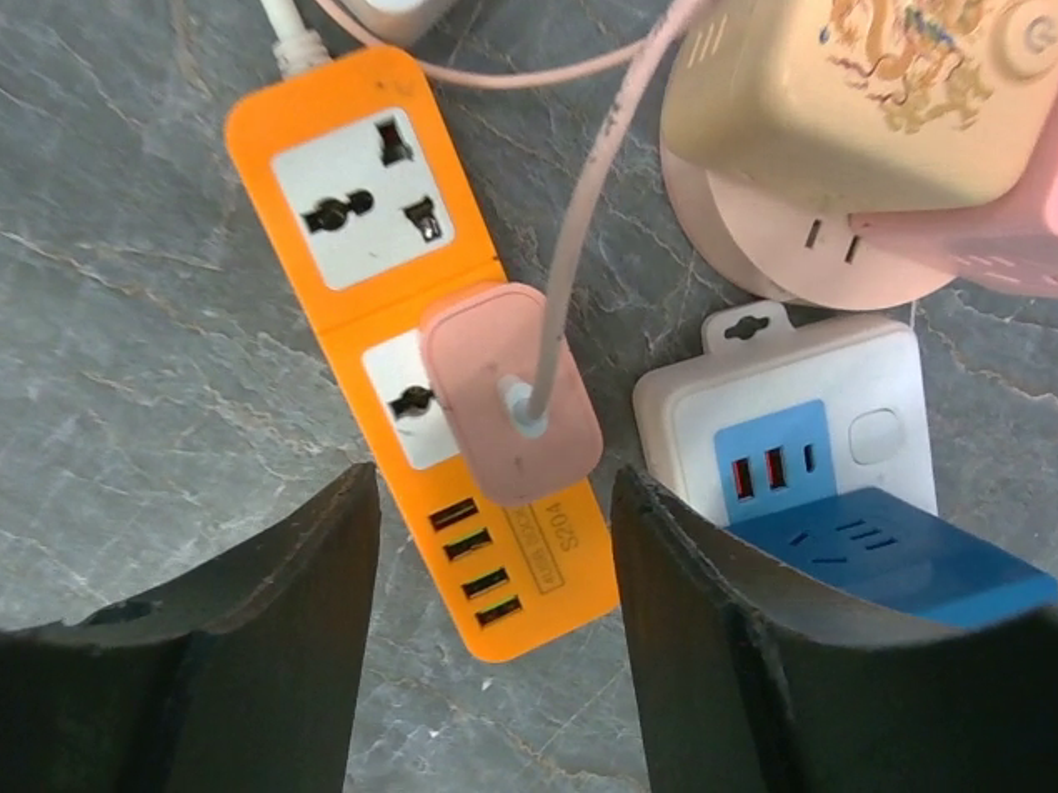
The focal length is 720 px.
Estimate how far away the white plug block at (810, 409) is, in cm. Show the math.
True span ≈ 8.3 cm
Opposite edges: (636, 420), (926, 403)
Span in the image = √((926 - 636)² + (420 - 403)²) = 290 px
Depth = focal length · true span / span in the image = 720 · 8.3 / 290 = 20.6 cm
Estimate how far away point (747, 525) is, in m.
0.200
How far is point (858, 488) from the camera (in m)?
0.207
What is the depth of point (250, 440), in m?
0.207
